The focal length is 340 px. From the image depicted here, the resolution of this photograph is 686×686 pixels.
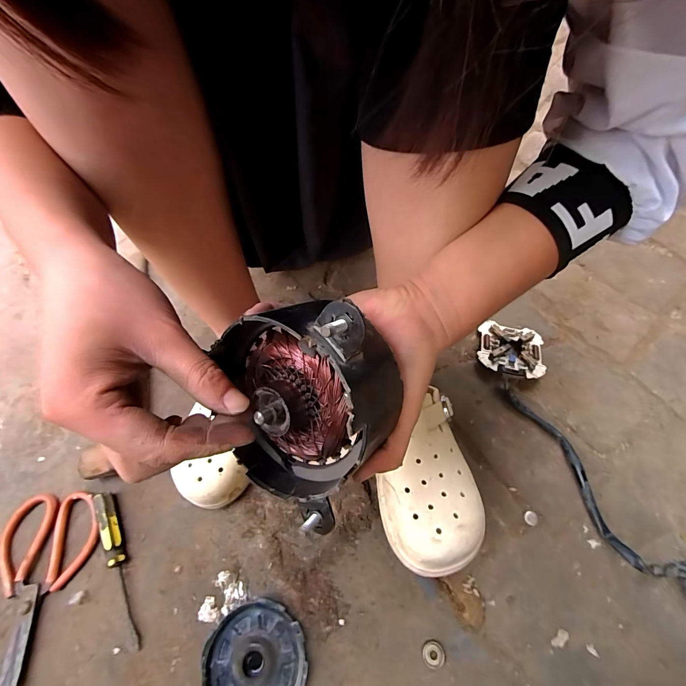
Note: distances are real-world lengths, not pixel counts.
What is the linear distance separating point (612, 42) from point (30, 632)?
0.690 m

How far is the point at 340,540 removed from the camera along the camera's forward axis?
0.398 metres

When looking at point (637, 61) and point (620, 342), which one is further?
point (620, 342)

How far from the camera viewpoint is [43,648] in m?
0.361

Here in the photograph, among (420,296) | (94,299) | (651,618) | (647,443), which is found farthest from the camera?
(647,443)

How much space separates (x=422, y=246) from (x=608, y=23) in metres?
0.143

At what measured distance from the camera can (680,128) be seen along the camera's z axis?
19.5 cm

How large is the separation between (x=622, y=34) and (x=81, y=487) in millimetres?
640

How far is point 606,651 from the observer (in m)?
0.345

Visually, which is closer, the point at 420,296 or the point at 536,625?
the point at 420,296

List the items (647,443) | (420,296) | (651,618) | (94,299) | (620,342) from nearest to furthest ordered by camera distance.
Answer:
(94,299), (420,296), (651,618), (647,443), (620,342)

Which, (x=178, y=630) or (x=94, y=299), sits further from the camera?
(x=178, y=630)

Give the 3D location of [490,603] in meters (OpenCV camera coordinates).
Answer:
(0.159, 0.281, 0.367)

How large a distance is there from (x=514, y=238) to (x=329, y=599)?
401 millimetres

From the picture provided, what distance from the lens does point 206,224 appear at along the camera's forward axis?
28.3cm

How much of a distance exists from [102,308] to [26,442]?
456 millimetres

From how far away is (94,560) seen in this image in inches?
15.66

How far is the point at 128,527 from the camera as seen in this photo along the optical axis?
41.1 centimetres

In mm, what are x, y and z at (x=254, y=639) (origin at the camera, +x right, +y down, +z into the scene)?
(-93, 312, 358)

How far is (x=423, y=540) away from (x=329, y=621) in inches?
6.18

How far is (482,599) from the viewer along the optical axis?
36.9 cm

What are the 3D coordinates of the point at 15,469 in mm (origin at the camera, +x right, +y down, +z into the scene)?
(-425, 164, 443)

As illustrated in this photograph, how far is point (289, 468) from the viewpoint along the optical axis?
225 millimetres
